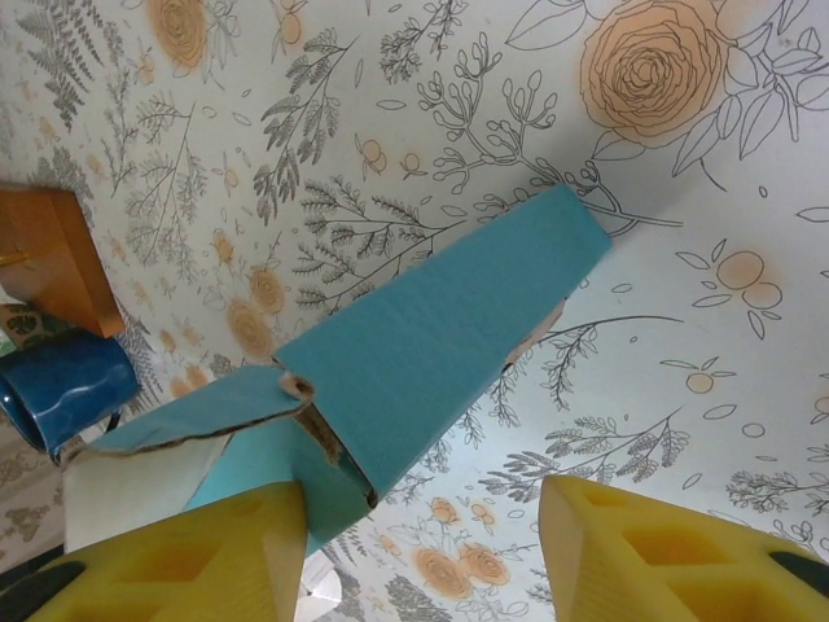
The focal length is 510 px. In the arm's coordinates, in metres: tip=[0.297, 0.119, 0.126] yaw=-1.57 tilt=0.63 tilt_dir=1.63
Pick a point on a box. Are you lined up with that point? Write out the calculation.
Box: at (428, 338)
Spot straight below the gripper: (613, 288)
Gap right in the picture ≈ -0.013 m
Gap up in the picture ≈ 0.021 m, after correcting for the viewing angle (in raw pixels, the point is below the landing spot)
Picture right, in the arm's axes = (cos(yaw), sin(yaw)) = (cos(-1.57), sin(-1.57)) = (0.001, -1.000)
Picture up, in the arm's axes = (-sin(yaw), cos(yaw)) = (1.000, 0.001)
Move = gap right × picture right + gap up × picture up = -0.013 × (0.001, -1.000) + 0.021 × (1.000, 0.001) = (0.021, 0.013) m
Target = tip + move = (0.297, 0.119) + (0.021, 0.013) = (0.318, 0.132) m
Distance to move = √(0.021² + 0.013²) = 0.025 m
Lined up (within 0.02 m)? 0.025 ≥ 0.02, so no
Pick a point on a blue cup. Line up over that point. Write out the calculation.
Blue cup: at (64, 389)
Spot straight below the gripper: (613, 288)
Gap right in the picture ≈ -0.395 m
Gap up in the picture ≈ -0.167 m
Picture right, in the arm's axes = (cos(yaw), sin(yaw)) = (cos(-1.57), sin(-1.57)) = (0.001, -1.000)
Picture up, in the arm's axes = (-sin(yaw), cos(yaw)) = (1.000, 0.001)
Move = gap right × picture right + gap up × picture up = -0.395 × (0.001, -1.000) + (-0.167) × (1.000, 0.001) = (-0.167, 0.395) m
Target = tip + move = (0.297, 0.119) + (-0.167, 0.395) = (0.130, 0.514) m
Distance to move = √((-0.167)² + 0.395²) = 0.429 m
Lined up before the move (within 0.02 m)? 0.429 ≥ 0.02, so no
